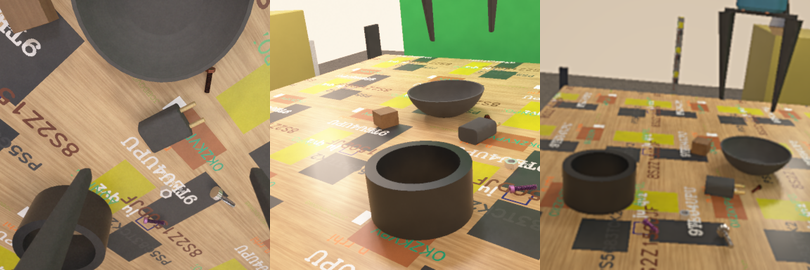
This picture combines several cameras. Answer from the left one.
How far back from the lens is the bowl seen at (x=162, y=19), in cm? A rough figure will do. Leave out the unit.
20
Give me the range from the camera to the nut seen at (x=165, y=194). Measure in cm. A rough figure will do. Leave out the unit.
30
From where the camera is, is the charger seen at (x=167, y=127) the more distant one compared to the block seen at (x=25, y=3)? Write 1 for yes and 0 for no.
1
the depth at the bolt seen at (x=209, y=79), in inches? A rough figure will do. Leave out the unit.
9
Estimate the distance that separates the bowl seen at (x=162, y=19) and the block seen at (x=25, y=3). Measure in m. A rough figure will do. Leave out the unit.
0.10
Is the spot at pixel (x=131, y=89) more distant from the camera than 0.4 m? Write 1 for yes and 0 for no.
0
